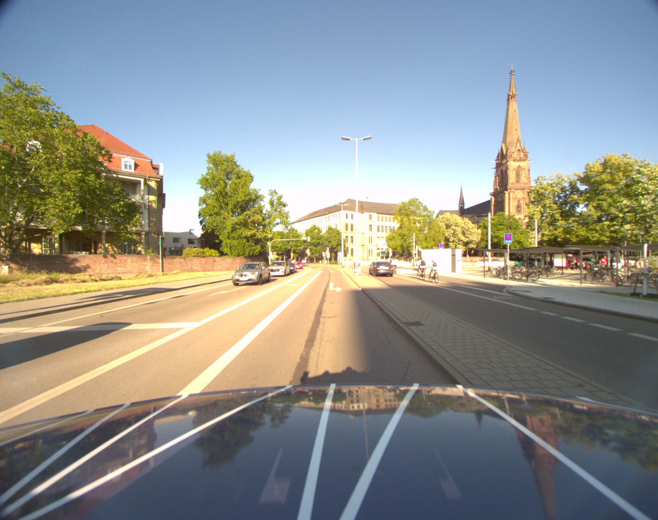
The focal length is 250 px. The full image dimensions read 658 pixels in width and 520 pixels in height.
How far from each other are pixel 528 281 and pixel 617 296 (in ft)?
21.7

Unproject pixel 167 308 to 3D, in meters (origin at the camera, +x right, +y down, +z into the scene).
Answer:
(-6.33, 1.89, 9.74)

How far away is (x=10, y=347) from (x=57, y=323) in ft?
8.78

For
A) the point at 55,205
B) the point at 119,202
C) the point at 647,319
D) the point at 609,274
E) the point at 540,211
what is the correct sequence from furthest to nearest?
1. the point at 540,211
2. the point at 119,202
3. the point at 55,205
4. the point at 609,274
5. the point at 647,319

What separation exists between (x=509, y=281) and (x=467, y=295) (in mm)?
10651

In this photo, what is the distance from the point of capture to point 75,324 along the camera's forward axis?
7.50 meters

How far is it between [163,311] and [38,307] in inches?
198

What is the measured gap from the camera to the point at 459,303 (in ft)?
29.1

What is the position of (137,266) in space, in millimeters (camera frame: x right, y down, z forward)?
(-22959, 807, 29843)

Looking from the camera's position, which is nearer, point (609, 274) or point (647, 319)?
point (647, 319)

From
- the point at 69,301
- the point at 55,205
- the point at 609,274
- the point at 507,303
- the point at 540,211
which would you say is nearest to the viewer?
the point at 507,303

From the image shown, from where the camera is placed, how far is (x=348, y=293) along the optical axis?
11881 millimetres

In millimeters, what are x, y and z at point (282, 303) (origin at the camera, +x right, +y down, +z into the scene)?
(-1850, 1745, 9719)

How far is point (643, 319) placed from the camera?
631 cm

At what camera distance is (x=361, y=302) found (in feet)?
30.8

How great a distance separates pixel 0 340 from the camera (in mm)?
6064

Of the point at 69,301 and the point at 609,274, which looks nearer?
the point at 69,301

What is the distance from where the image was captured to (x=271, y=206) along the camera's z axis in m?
48.6

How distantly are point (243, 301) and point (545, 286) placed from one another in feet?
56.8

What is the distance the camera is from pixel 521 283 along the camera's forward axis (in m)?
16.8

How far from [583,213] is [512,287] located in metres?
47.9

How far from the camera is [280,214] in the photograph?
160ft

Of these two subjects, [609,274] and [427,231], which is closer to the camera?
[609,274]
